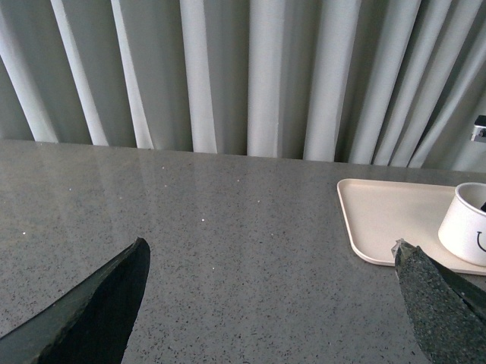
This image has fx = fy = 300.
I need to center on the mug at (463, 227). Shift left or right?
right
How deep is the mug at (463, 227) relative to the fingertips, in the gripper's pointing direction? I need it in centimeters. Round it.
26 centimetres
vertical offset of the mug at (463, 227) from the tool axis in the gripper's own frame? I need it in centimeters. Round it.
down 19 centimetres
